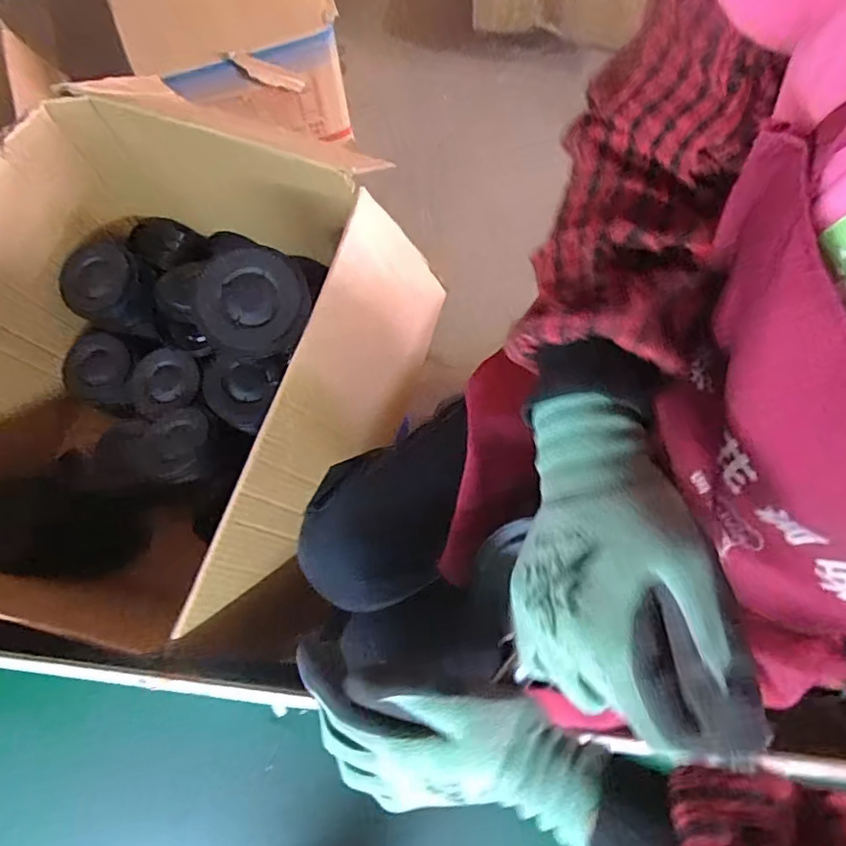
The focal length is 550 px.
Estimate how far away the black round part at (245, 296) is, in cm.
62.1
